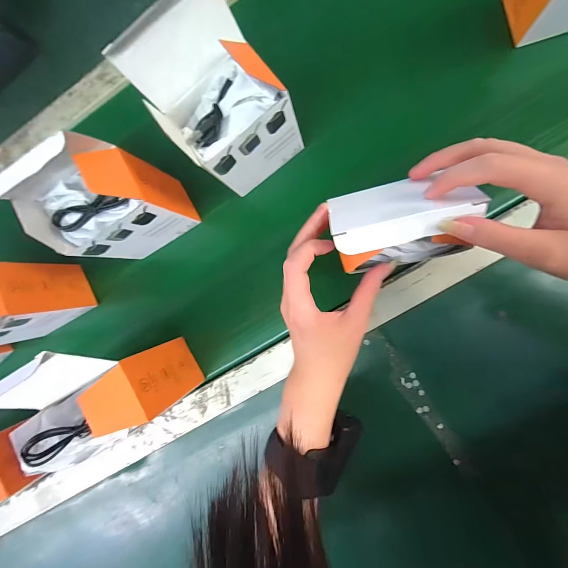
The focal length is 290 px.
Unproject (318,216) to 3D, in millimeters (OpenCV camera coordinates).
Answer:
(26, -53, 222)

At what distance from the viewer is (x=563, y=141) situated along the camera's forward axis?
29.3 centimetres

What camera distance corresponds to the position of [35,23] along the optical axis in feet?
1.348

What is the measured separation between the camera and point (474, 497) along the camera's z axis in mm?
377

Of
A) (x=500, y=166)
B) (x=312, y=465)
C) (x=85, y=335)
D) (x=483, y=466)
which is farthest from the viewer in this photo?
(x=85, y=335)

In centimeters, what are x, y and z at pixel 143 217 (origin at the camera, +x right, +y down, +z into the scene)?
(-13.8, -6.7, 29.1)

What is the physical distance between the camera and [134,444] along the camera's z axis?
1.299 ft

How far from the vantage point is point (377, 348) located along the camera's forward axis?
1.094ft

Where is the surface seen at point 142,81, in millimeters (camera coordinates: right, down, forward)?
(-113, -164, 232)

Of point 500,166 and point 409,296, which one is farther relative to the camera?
point 409,296

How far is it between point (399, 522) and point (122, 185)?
0.510 metres

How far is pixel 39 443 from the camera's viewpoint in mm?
265

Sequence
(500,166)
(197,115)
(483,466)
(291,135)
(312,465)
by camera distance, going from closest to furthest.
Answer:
(500,166)
(312,465)
(197,115)
(291,135)
(483,466)

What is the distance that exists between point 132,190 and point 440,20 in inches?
15.32

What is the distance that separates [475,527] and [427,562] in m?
0.073

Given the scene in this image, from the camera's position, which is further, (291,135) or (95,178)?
(291,135)

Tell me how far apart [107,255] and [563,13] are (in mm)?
515

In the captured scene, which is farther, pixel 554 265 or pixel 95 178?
pixel 95 178

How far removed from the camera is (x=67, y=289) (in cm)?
38.1

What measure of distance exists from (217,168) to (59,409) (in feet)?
0.926

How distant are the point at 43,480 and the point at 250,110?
0.545 m

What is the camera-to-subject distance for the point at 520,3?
274 millimetres

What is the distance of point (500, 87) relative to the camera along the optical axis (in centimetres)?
30.8
